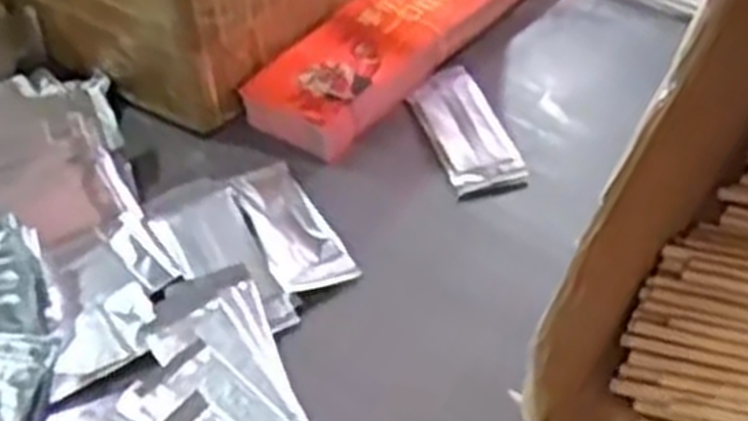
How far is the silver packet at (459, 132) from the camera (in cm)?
73.6
